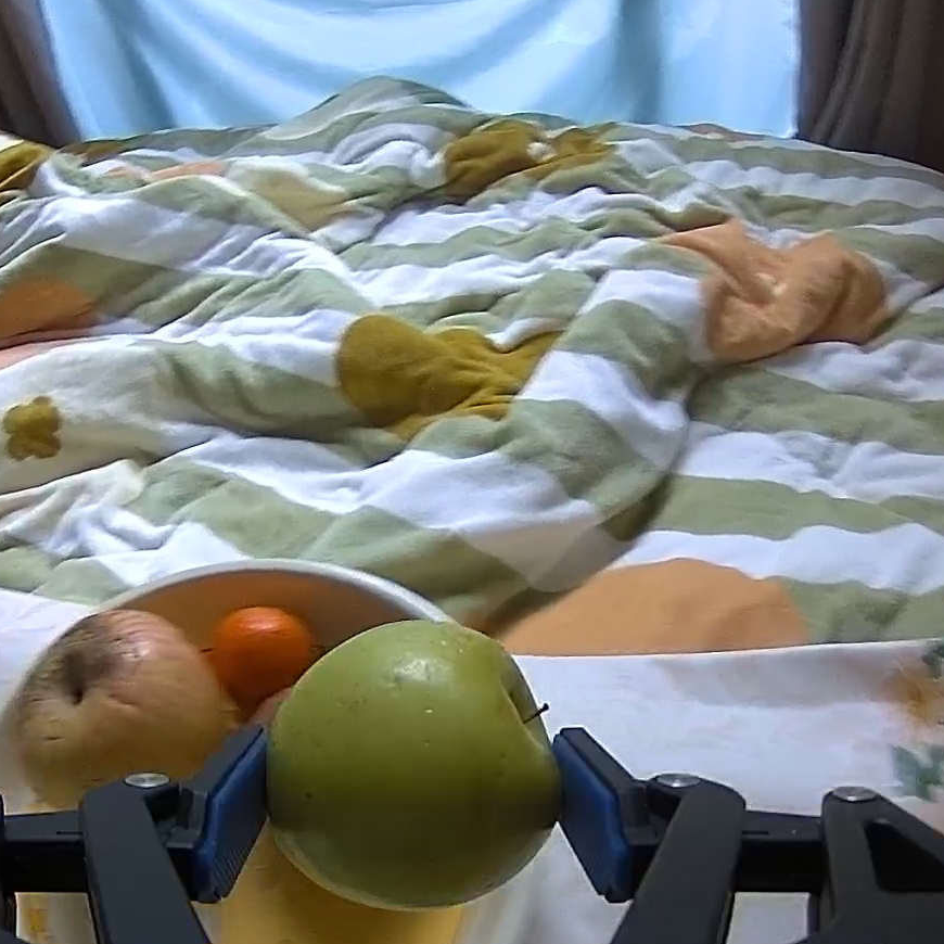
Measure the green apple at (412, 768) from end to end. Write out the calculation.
Real span ≈ 4.6 cm
Endpoints: (403, 621), (421, 907)
Span in the image = √((421 - 403)² + (907 - 621)²) = 287 px
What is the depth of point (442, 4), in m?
1.101
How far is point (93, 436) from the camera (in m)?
0.676
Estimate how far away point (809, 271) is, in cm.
66.1
